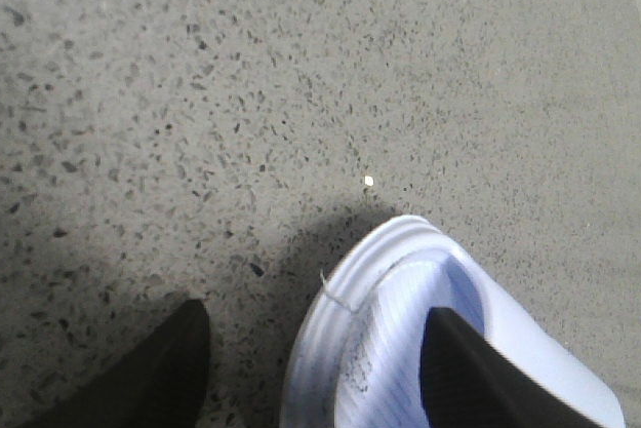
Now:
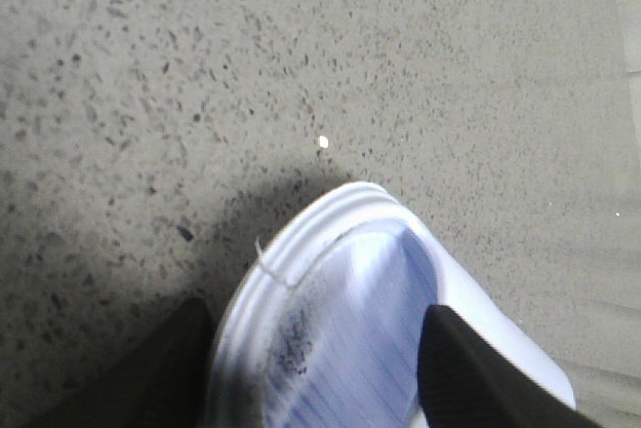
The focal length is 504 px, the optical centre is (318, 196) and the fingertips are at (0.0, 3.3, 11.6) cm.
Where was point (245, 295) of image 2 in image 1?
[315, 319]
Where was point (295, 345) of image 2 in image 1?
[358, 365]
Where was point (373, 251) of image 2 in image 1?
[421, 278]
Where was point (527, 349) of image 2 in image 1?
[574, 368]
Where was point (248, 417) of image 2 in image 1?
[323, 426]
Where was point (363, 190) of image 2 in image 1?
[409, 222]
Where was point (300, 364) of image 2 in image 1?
[361, 382]
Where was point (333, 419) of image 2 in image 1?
out of view
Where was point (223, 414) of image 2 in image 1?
[301, 424]
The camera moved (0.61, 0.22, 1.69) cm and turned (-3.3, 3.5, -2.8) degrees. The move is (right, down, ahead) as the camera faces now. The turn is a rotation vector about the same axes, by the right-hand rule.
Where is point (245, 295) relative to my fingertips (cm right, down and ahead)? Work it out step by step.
Same point in image 1: (315, 319)
Lens distortion: small
Without the rotation = (315, 319) rotated by (3.3, -3.5, 2.8) degrees = (279, 288)
Shift in x = 279 − 245 = 34 px
Pixels from centre = 279 − 318 = -39 px
Depth = (focal length × move right − pixels from centre × move ahead) / shift = (504 × 0.61 − (-39) × 1.69) / 34 = (307.44 − (-65.91)) / 34 = 373.35 / 34 = 11.0 cm
Right of the camera = (x − centre x) × depth / focal length = (245 − 318) × 11.0 / 504 = -1.6 cm
Down from the camera = (y − centre y) × depth / focal length = (295 − 196) × 11.0 / 504 = 2.2 cm
Offset = (right, down, depth) − fingertips = (-1.6, 2.2, 11.0) − (0.0, 3.3, 11.6) = (-1.6, -1.1, -0.6) cm
Between the fingers? maybe
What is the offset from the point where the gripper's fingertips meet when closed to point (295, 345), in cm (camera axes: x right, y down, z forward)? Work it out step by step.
Same point in image 1: (358, 365)
Lens distortion: small
Without the rotation = (358, 365) rotated by (3.3, -3.5, 2.8) degrees = (319, 334)
Shift in x = 319 − 295 = 24 px
Pixels from centre = 319 − 318 = 1 px
Depth = (focal length × move right − pixels from centre × move ahead) / shift = (504 × 0.61 − 1 × 1.69) / 24 = (307.44 − 1.69) / 24 = 305.75 / 24 = 12.7 cm
Right of the camera = (x − centre x) × depth / focal length = (295 − 318) × 12.7 / 504 = -0.6 cm
Down from the camera = (y − centre y) × depth / focal length = (345 − 196) × 12.7 / 504 = 3.8 cm
Offset = (right, down, depth) − fingertips = (-0.6, 3.8, 12.7) − (0.0, 3.3, 11.6) = (-0.6, 0.5, 1.1) cm
Between the fingers? maybe
